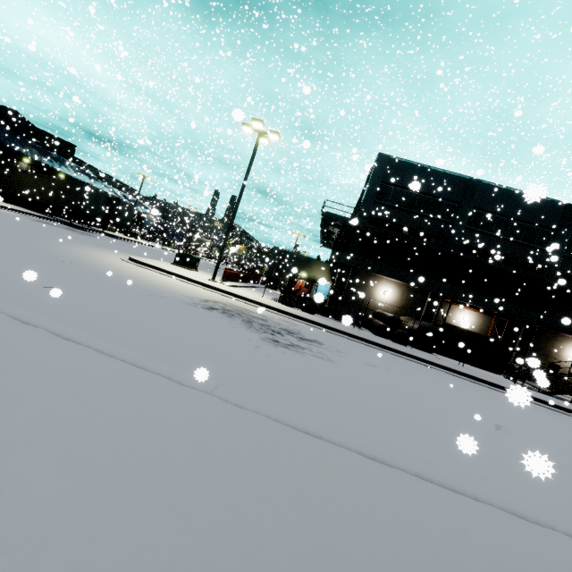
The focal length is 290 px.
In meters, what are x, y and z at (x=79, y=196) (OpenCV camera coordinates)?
(-20.54, -8.96, 28.52)

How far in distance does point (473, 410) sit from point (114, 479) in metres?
9.29

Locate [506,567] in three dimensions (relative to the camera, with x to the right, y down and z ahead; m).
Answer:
(1.75, 2.23, 2.27)

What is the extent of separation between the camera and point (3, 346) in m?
3.04

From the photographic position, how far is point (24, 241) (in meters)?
11.5

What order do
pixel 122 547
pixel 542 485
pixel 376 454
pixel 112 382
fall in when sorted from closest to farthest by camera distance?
pixel 122 547 < pixel 112 382 < pixel 376 454 < pixel 542 485

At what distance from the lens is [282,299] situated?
19.3 meters

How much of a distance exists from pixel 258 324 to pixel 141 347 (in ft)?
18.5

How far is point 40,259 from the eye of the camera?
30.1 feet

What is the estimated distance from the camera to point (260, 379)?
205 inches

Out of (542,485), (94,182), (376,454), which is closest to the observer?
(376,454)

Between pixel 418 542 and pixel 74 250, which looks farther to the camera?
pixel 74 250

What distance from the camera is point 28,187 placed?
29.2 meters

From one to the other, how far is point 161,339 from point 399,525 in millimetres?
4759

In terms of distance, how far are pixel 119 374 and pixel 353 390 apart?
15.8ft

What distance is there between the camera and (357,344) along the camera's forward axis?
1350cm

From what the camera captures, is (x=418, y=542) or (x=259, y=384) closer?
(x=418, y=542)

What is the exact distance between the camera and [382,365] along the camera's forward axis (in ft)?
34.3

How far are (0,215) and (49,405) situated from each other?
23.0 meters

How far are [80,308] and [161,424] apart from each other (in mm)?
4510

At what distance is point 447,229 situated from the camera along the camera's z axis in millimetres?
25000

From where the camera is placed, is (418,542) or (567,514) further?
(567,514)

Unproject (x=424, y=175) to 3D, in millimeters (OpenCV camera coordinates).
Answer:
(12206, -9757, 25281)
